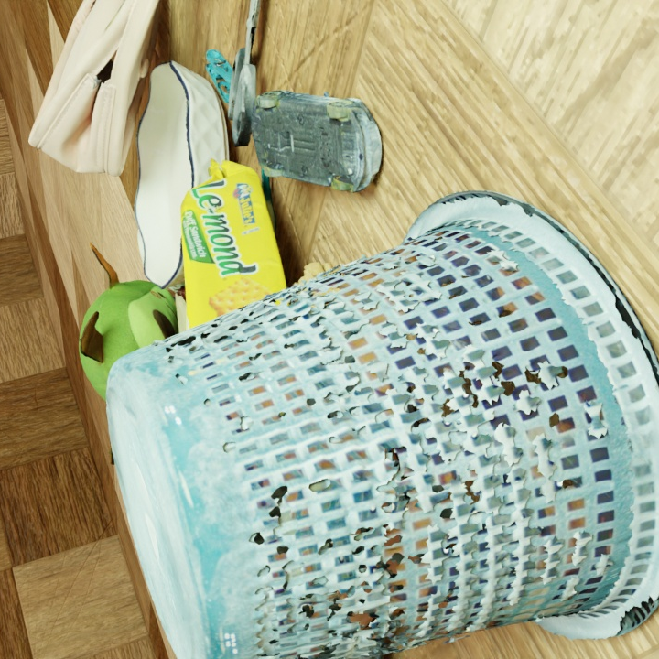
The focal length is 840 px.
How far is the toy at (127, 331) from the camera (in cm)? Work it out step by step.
Endpoints: (91, 244), (105, 397)
Physical size: about 15.7 cm
Apparent size = sqrt((105 - 91)^2 + (397 - 244)^2) = 154 px
Distance from the camera = focal length * physical size / apparent size = 840 * 15.7 / 154 = 85.6 cm
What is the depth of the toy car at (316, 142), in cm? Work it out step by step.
Endpoints: (252, 138), (381, 139)
Physical size: about 8.1 cm
Apparent size = sqrt((381 - 252)^2 + (139 - 138)^2) = 129 px
Distance from the camera = focal length * physical size / apparent size = 840 * 8.1 / 129 = 52.7 cm
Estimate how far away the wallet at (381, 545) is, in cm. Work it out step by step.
Endpoints: (383, 444), (383, 634)
Physical size: about 12.9 cm
Apparent size = 634 - 444 = 190 px
Distance from the camera = focal length * physical size / apparent size = 840 * 12.9 / 190 = 57.0 cm
